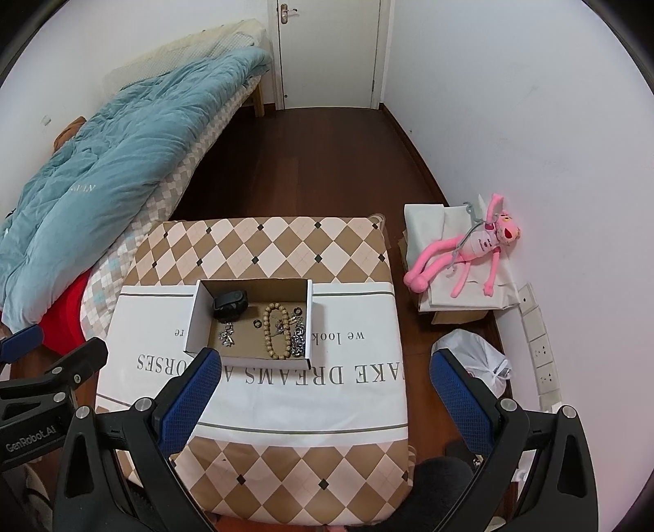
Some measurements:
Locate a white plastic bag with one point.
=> (474,356)
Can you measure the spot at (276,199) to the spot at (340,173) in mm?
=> About 401 millimeters, straight-line.
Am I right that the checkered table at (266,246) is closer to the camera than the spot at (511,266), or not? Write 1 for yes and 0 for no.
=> 1
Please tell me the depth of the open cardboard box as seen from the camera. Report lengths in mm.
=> It's about 314 millimeters away.
